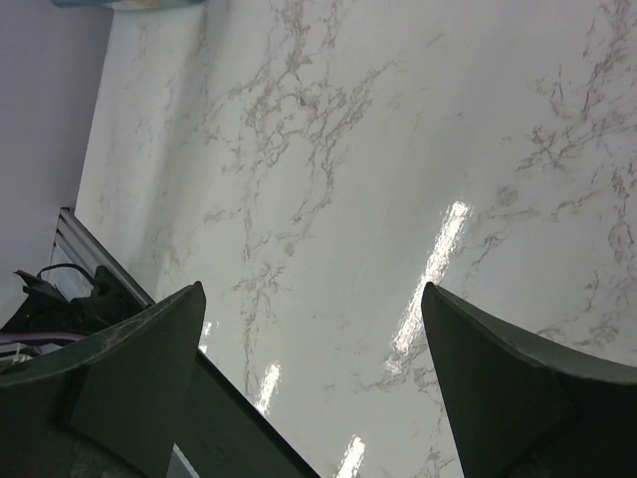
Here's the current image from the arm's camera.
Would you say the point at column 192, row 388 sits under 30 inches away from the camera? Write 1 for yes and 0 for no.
1
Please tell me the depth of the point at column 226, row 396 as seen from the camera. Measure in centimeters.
Somewhere near 42.3 centimeters.
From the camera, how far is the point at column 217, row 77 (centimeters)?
I'd say 44.8 centimeters.
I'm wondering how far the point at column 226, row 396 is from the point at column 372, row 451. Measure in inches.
Approximately 7.1 inches.
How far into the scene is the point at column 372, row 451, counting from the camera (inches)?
Roughly 12.3 inches.
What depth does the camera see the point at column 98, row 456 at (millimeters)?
The depth is 78 millimeters.
